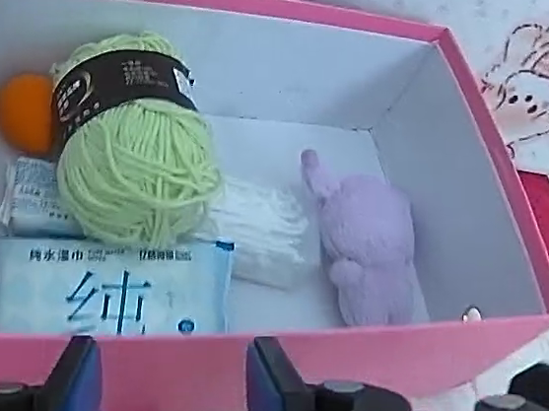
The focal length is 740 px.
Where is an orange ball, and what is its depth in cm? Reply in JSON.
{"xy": [25, 114], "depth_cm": 41.1}
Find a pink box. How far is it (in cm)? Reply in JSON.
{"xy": [381, 92], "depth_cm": 48.5}
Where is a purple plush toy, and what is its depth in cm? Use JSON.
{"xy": [365, 217], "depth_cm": 41.6}
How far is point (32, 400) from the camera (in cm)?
10.7
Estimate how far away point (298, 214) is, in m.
0.43
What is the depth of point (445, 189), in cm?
44.0
